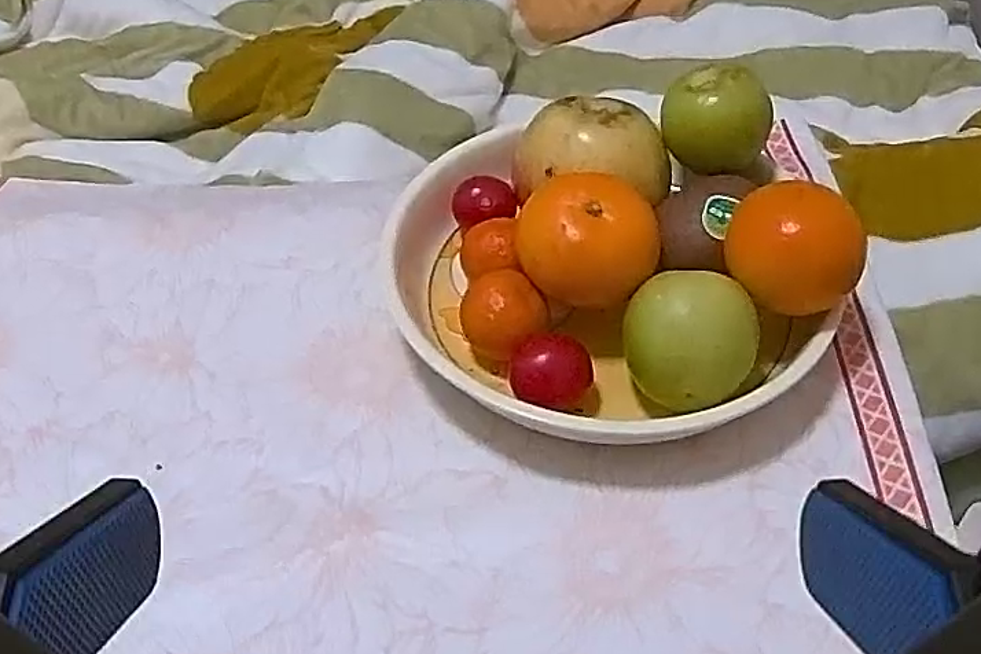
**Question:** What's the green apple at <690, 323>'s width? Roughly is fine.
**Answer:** Measured across, the green apple at <690, 323> comes to 0.05 m.

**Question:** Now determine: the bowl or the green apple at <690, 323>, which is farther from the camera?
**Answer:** Comparing the green apple at <690, 323> and the bowl, the more distant object is the bowl.

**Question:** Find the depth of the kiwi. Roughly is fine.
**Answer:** From where the picture was taken, the kiwi is about 0.43 m away.

